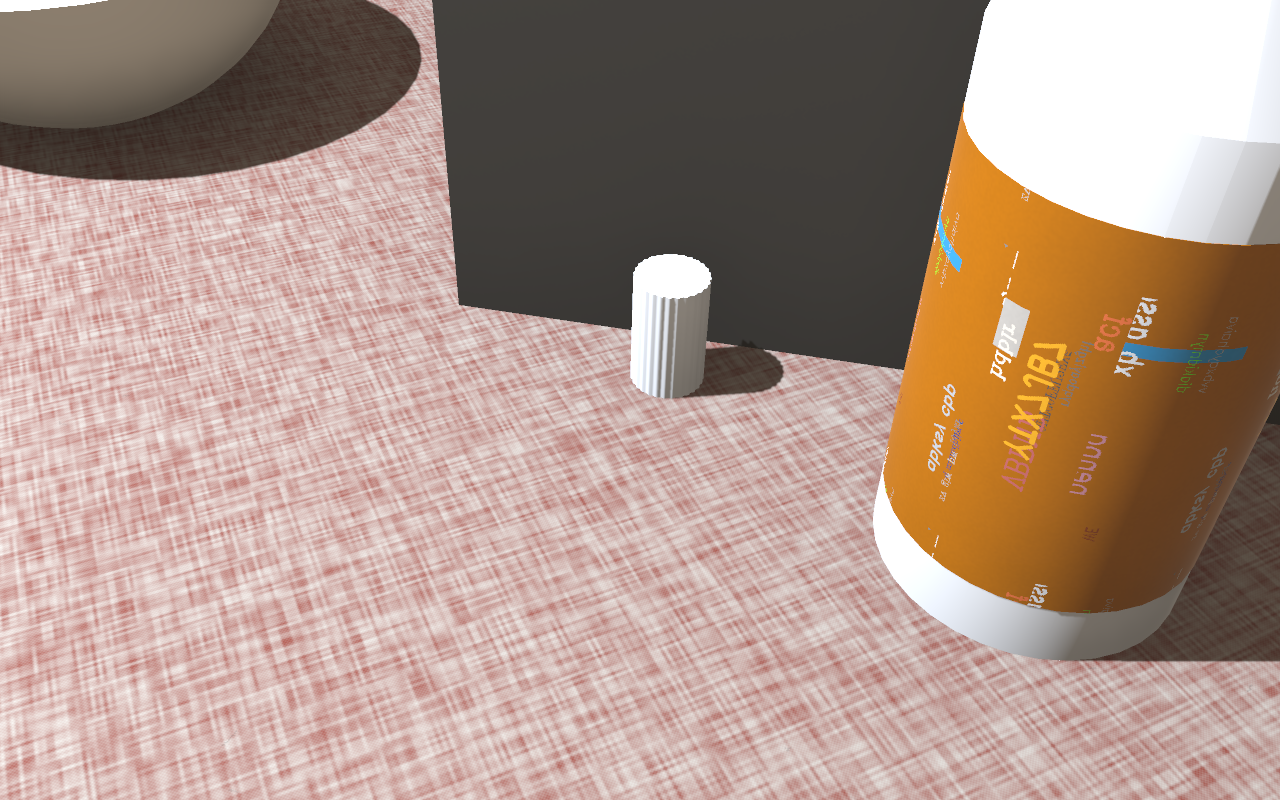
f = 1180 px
In this photo, of the cap seen at (669, 325) and the spot at pixel (1167, 277), the one closer to the camera is the spot at pixel (1167, 277).
From the camera, the spot at pixel (212, 512) is more distant than the spot at pixel (1019, 386) by 60 millimetres.
distance from the spot at pixel (212, 512) to the cap seen at (669, 325) is roughly 113 millimetres
The spot at pixel (427, 135) lies at roughly 398 millimetres from the camera.
Along the optical axis, the spot at pixel (526, 52) lies beyond the spot at pixel (508, 703) by 46 millimetres.
